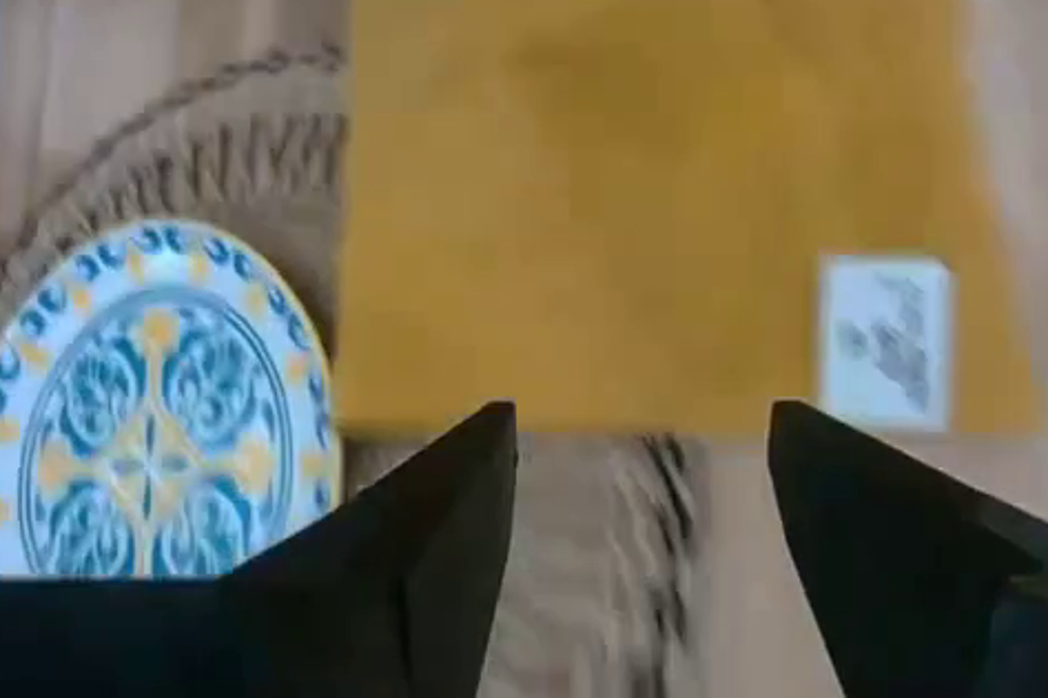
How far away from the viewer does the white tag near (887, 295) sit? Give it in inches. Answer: It's roughly 9 inches from the lens.
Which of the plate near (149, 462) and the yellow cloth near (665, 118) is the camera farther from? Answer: The plate sits farther back.
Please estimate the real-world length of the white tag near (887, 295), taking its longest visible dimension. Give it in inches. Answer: I'd say 2 inches.
